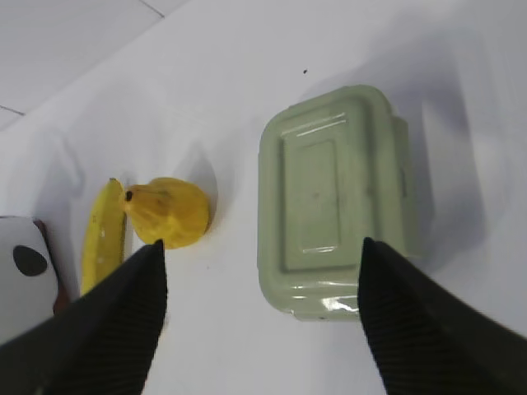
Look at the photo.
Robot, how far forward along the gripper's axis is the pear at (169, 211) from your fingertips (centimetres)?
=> Roughly 21 centimetres.
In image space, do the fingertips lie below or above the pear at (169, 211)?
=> The fingertips appear below the pear at (169, 211) in the picture.
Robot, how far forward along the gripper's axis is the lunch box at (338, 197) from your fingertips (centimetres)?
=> Roughly 12 centimetres.
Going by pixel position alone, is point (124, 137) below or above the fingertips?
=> Point (124, 137) appears above the fingertips in the shot.
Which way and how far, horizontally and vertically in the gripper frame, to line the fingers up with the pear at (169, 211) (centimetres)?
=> Aligning the claw with the pear at (169, 211) in the tool frame takes 8 centimetres to the left and 10 centimetres down.
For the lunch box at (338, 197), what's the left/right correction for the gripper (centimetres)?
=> Roughly 5 centimetres to the right.
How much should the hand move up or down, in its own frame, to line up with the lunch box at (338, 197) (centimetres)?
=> For the arm to point straight at the lunch box at (338, 197), its up/down shift in the gripper's frame is 4 centimetres down.
